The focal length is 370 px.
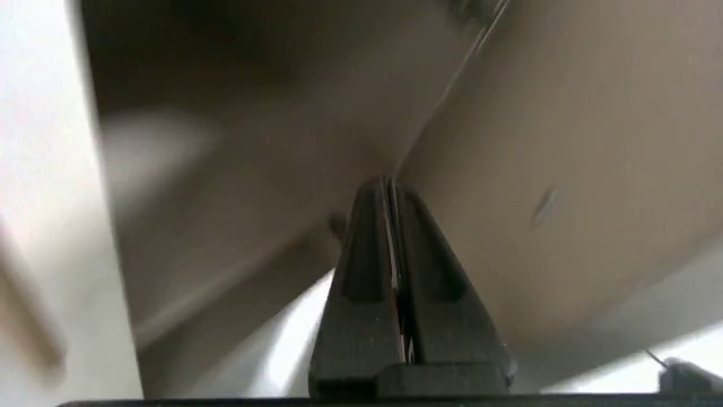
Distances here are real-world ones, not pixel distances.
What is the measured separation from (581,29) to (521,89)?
7.2 centimetres

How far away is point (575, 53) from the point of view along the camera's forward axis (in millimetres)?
348

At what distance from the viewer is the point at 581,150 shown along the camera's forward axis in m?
0.370

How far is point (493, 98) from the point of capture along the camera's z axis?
0.406 m

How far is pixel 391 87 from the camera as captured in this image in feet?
1.595

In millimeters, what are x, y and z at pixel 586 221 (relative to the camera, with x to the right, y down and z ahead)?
(223, 12, 357)

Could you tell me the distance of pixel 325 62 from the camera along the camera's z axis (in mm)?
529

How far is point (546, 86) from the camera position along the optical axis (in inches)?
14.75

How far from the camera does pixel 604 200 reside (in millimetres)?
348

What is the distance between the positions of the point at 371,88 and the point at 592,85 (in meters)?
0.265

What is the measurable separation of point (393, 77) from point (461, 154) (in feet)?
0.440

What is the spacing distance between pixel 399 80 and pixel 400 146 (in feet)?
0.286

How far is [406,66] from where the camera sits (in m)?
0.461

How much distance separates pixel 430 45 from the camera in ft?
1.414

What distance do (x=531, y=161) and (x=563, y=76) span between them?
0.092 metres

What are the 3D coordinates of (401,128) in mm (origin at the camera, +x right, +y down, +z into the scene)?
(57, -110, 501)

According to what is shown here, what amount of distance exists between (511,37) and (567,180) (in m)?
0.160

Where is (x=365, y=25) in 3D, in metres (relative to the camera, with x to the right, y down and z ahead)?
(0.007, -0.236, 0.469)
